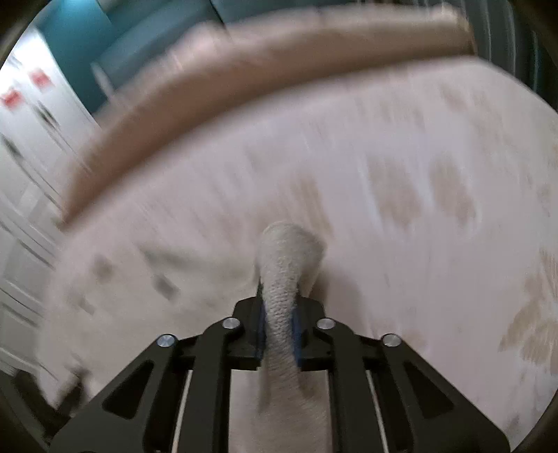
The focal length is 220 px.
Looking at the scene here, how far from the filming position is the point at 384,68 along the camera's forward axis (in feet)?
1.19

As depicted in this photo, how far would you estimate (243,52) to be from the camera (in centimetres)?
33.5

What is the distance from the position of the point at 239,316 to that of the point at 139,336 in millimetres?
191

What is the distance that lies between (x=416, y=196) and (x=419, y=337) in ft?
0.40

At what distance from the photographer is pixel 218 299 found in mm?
179

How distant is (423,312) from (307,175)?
17.8 centimetres

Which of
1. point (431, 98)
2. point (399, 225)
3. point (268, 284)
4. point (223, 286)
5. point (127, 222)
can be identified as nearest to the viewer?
point (268, 284)

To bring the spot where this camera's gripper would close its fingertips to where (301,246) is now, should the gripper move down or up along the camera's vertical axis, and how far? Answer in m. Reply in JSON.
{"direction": "up", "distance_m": 0.026}

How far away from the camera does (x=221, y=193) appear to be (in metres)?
0.27

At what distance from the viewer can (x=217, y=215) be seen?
24.7cm

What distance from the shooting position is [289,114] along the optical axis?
1.117ft

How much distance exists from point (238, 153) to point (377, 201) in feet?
0.74

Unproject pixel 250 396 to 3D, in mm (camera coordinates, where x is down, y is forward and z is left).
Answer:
(124, 120, 20)

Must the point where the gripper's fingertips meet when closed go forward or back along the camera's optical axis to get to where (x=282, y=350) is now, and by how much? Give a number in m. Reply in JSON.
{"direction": "back", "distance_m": 0.045}

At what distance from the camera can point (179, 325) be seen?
17.7 cm

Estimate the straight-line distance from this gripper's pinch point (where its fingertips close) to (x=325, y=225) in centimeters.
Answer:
7.9

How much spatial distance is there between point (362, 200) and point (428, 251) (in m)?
0.08

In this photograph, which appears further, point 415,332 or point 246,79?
point 246,79

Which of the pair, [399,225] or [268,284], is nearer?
[268,284]

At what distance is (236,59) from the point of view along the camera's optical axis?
33.9cm

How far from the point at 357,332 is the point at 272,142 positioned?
0.886 feet

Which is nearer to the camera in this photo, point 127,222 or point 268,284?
point 268,284

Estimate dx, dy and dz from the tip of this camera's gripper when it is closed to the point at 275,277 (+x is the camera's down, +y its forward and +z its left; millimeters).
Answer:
(-11, -21, 3)

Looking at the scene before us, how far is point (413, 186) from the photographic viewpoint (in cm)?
17.2

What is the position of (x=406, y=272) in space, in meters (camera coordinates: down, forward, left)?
(0.033, 0.134, -0.094)

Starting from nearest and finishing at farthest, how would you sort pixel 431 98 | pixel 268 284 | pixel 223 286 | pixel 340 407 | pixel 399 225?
pixel 340 407, pixel 268 284, pixel 399 225, pixel 223 286, pixel 431 98

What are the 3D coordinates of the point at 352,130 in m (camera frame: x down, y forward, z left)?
(-0.129, 0.253, -0.099)
